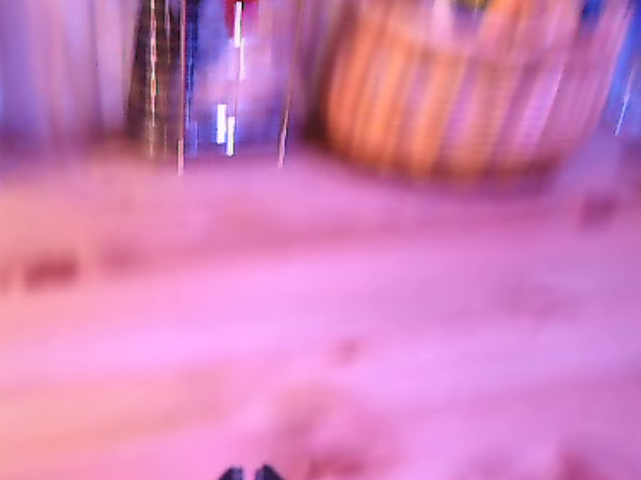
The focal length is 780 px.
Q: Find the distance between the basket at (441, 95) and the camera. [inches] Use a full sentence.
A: The estimated depth of the basket at (441, 95) from the camera is 21.6 inches.
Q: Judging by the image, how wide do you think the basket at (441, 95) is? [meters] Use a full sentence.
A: The real-world width of the basket at (441, 95) is close to 0.120 meters.
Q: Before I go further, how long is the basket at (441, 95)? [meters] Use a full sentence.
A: Taking its longest dimension, the basket at (441, 95) measures about 0.204 meters.
